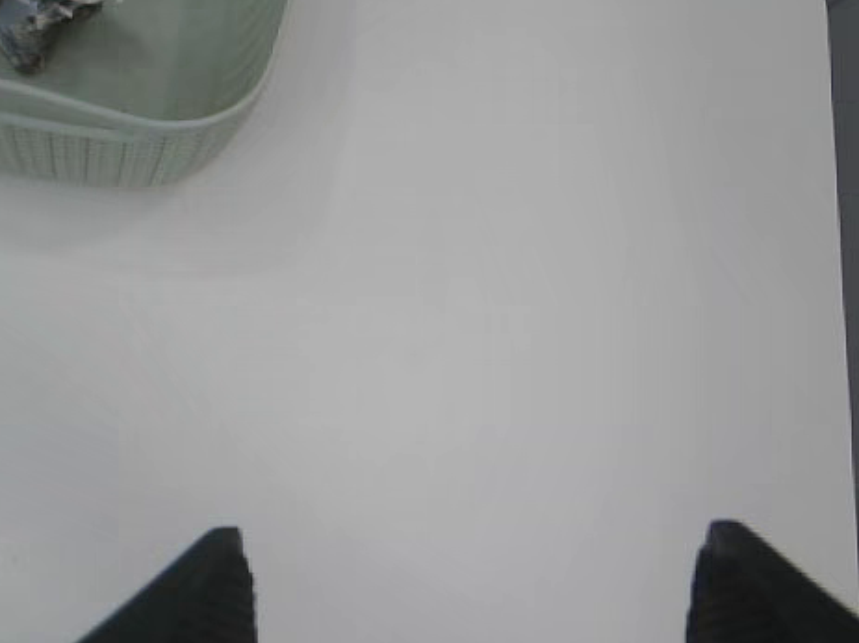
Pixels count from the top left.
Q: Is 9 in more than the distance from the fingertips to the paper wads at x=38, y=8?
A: no
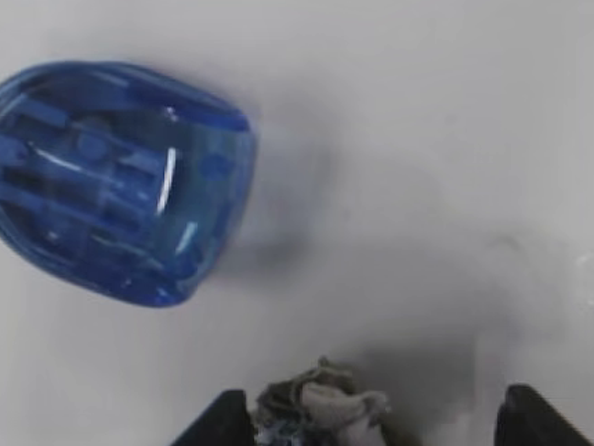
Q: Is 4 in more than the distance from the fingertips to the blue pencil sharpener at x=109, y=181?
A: yes
